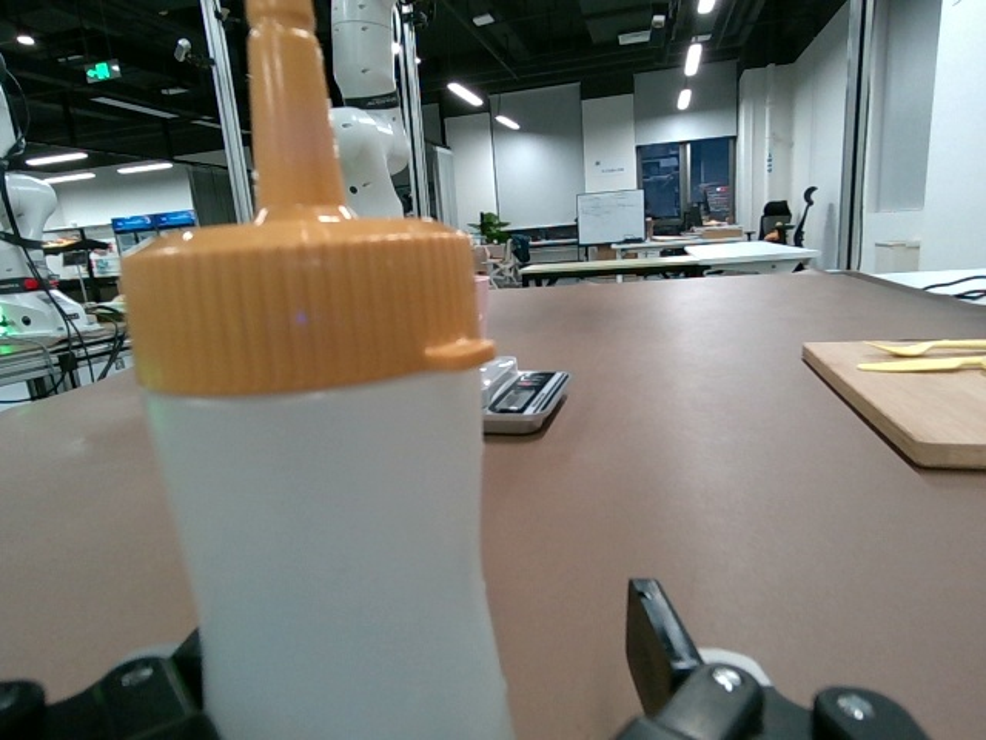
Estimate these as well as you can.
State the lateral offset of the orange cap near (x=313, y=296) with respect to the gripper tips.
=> Left: 10 millimeters
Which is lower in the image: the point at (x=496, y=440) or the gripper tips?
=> The gripper tips
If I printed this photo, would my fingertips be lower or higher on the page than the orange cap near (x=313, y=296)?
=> Lower
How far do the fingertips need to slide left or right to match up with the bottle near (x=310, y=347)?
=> Left: 11 millimeters
